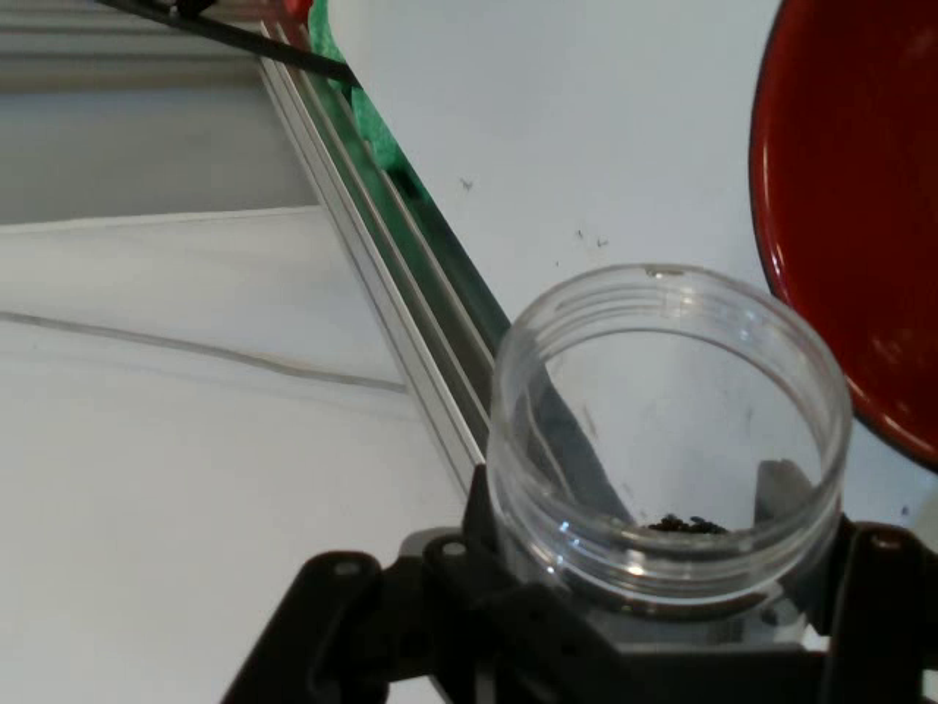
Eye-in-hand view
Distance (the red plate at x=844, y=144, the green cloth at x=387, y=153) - 628 millimeters
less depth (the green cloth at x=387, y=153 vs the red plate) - the red plate
